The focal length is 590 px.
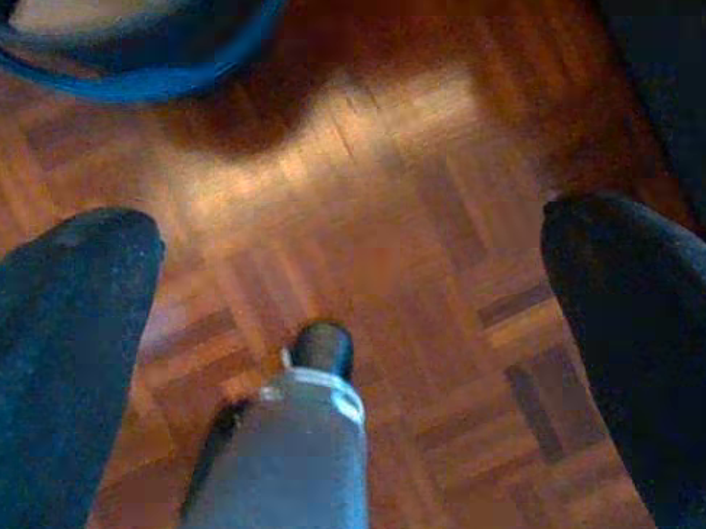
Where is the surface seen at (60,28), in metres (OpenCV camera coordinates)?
(-0.224, -0.180, 0.444)

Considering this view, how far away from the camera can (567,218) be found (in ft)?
0.31

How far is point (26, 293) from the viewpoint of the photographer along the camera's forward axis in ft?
0.22

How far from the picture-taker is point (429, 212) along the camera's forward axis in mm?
634

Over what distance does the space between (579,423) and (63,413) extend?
2.210 ft

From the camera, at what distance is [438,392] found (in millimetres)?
657

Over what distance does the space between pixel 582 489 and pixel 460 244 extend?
317 millimetres

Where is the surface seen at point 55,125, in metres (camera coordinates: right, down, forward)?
(-0.322, -0.151, 0.630)

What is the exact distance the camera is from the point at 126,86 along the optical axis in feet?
1.46

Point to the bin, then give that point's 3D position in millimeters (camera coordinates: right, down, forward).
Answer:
[151, 52], at (-138, -144, 397)

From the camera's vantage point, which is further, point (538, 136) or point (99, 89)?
point (538, 136)

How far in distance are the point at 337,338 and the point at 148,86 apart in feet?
1.02

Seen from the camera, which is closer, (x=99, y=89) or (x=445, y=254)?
(x=99, y=89)

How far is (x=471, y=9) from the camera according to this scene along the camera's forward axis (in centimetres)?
61.2

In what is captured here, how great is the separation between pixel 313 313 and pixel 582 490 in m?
0.37

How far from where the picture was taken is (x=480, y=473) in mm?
671

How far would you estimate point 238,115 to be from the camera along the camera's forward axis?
626 mm
